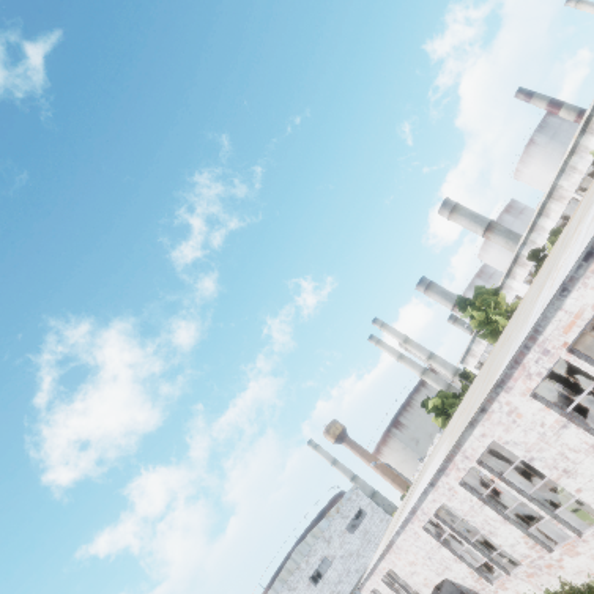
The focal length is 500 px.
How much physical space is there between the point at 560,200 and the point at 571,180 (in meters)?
2.32

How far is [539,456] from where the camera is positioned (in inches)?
508

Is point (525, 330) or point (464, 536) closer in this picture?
point (525, 330)

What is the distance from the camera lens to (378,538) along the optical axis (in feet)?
184

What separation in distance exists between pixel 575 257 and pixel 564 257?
203cm

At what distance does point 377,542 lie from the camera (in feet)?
183

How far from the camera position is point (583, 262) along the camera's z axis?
28.4 feet

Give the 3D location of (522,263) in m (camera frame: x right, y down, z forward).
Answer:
(23.17, -3.53, 51.74)

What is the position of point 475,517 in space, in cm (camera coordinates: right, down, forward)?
(603, 743, 1741)

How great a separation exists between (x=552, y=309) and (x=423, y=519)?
544 inches

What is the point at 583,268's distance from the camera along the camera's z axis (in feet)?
28.7

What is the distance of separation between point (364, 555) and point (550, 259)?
49631 mm

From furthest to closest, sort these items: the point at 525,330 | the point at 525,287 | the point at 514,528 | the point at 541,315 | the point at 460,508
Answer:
the point at 525,287
the point at 460,508
the point at 514,528
the point at 525,330
the point at 541,315

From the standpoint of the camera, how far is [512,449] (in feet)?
44.3

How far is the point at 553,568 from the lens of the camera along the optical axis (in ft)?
52.4

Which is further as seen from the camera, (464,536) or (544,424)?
(464,536)

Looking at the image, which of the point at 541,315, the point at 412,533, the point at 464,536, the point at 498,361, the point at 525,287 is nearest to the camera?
the point at 541,315

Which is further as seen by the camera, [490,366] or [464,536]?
[464,536]

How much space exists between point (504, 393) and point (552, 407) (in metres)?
1.06

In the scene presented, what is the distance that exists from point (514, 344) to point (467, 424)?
9.82 ft

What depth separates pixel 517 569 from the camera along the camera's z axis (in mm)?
17992

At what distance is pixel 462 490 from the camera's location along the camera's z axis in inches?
662

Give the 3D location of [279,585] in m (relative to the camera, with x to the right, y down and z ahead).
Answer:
(-1.78, 29.35, 52.86)
